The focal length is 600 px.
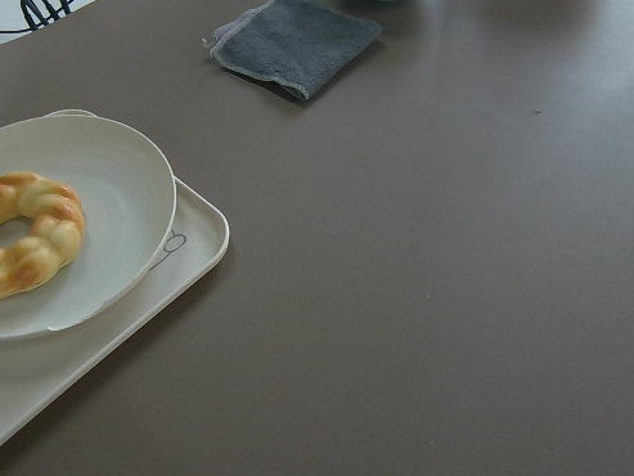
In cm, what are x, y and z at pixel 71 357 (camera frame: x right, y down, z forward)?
(-16.0, 7.7, 39.6)

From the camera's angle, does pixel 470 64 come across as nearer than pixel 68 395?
No

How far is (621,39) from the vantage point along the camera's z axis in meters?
0.592

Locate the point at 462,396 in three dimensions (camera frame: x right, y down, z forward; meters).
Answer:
(0.092, 0.100, 0.380)

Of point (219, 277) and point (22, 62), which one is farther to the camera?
point (22, 62)

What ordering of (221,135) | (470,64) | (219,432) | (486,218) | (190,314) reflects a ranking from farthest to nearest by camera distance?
(470,64)
(221,135)
(486,218)
(190,314)
(219,432)

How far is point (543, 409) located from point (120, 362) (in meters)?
0.272

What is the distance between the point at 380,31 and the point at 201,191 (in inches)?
9.81

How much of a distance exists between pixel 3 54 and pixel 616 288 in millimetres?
583

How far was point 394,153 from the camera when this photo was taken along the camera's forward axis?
1.649 ft

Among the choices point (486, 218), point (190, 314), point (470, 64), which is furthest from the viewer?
point (470, 64)

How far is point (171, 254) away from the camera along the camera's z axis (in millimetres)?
443

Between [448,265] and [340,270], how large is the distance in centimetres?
7.9

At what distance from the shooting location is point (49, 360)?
39.5 cm

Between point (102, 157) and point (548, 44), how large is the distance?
1.430 ft

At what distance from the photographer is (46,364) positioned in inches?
15.48

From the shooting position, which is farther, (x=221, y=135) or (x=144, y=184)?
(x=221, y=135)

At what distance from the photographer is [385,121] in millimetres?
525

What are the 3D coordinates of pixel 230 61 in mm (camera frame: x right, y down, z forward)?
(-82, -168, 564)

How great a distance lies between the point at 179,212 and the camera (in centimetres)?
46.5

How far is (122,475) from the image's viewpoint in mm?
355

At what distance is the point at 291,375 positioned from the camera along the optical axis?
0.390 metres

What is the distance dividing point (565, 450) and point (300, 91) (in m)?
0.353
